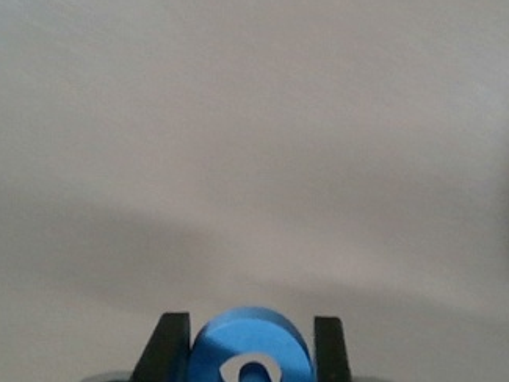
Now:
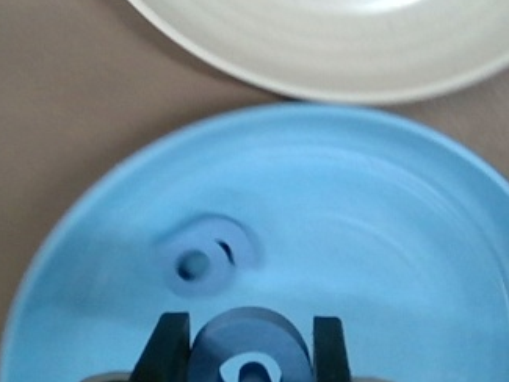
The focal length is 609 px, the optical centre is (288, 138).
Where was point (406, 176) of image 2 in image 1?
out of view
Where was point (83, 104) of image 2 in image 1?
out of view
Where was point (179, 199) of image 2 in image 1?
out of view
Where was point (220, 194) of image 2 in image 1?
out of view
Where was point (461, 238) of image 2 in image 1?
out of view
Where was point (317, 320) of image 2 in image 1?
on the gripper
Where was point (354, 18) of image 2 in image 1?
out of view
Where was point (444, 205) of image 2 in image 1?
out of view
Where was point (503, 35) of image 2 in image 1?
out of view
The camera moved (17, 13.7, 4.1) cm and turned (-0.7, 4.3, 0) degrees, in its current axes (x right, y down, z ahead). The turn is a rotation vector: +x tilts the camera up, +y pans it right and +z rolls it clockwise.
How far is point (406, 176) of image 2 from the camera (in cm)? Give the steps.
Match in image 1: out of view, so can't triangulate
Depth ~ 20.8 cm
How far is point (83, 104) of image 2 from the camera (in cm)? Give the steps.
Match in image 1: out of view, so can't triangulate
Depth ~ 20.8 cm
